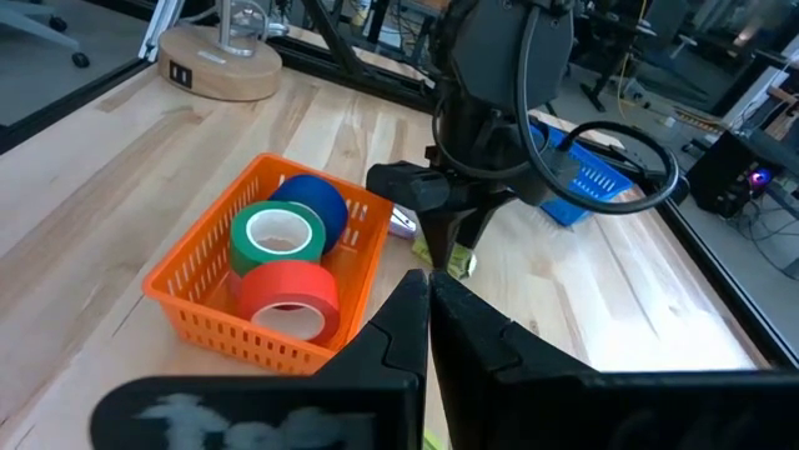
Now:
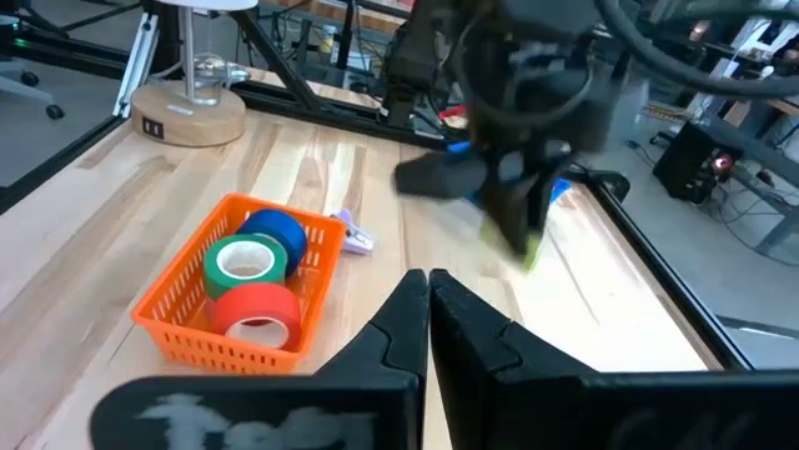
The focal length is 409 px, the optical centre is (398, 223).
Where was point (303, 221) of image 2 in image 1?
[345, 193]
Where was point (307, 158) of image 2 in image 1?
[345, 125]
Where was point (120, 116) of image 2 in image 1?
[146, 59]
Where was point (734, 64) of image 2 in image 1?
[784, 75]
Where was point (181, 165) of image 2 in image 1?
[209, 119]
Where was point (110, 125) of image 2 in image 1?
[135, 67]
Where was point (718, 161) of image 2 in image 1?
[755, 176]
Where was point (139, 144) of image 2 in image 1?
[164, 91]
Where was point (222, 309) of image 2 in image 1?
[250, 288]
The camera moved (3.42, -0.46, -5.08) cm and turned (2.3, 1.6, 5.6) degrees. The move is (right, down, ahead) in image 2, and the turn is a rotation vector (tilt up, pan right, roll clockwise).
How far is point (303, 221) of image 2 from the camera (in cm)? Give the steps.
Same point in image 1: (345, 193)
Lens distortion: small
Corrected for the turn = (345, 193) rotated by (-2.3, -1.6, -5.6) degrees = (332, 215)
Shift in x = 332 - 303 = 29 px
Pixels from centre = 332 - 398 = -66 px
Depth = (focal length * move right - pixels from centre * move ahead) / shift = (409 * 3.42 - (-66) * (-5.08)) / 29 = (1398.78 - 335.28) / 29 = 1063.5 / 29 = 36.7 cm
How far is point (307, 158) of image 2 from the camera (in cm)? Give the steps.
Same point in image 1: (345, 125)
Lens distortion: small
Corrected for the turn = (345, 125) rotated by (-2.3, -1.6, -5.6) degrees = (325, 148)
Shift in x = 325 - 307 = 18 px
Pixels from centre = 325 - 398 = -73 px
Depth = (focal length * move right - pixels from centre * move ahead) / shift = (409 * 3.42 - (-73) * (-5.08)) / 18 = (1398.78 - 370.84) / 18 = 1027.94 / 18 = 57.1 cm
